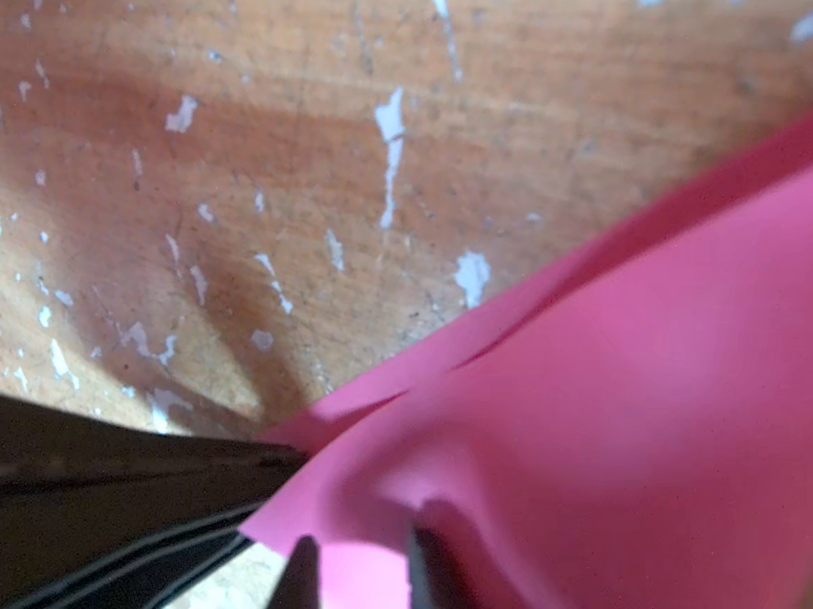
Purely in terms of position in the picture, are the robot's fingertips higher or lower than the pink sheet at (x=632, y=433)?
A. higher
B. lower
B.
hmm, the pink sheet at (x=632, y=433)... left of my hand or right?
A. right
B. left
A.
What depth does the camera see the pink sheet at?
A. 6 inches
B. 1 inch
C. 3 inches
C.
